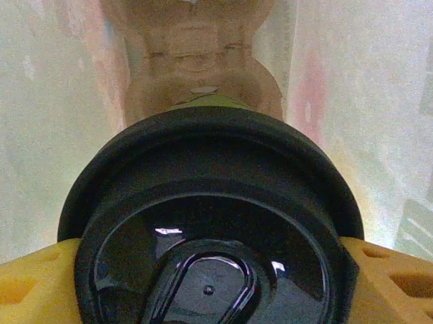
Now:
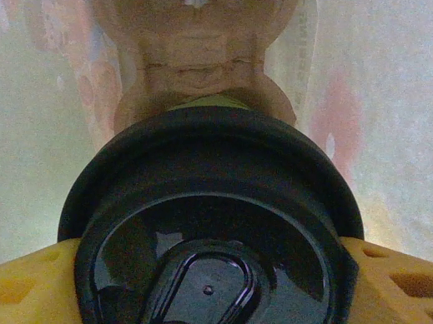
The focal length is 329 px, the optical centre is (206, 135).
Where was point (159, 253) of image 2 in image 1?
moved
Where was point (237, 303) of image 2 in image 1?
moved
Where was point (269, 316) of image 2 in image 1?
moved
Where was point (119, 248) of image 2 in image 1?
on the gripper
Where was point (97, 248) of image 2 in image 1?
on the gripper
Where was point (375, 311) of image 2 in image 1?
on the gripper
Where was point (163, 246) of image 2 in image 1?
moved
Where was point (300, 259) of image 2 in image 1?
on the gripper
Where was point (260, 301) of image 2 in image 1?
moved
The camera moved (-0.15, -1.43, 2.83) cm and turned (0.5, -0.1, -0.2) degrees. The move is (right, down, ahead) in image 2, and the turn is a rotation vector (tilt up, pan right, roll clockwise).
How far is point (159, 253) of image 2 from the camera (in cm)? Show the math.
Same point in image 1: it moved, so can't triangulate
Estimated depth ≈ 7.2 cm
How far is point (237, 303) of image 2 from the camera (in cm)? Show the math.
Same point in image 1: it moved, so can't triangulate
Estimated depth ≈ 7.5 cm
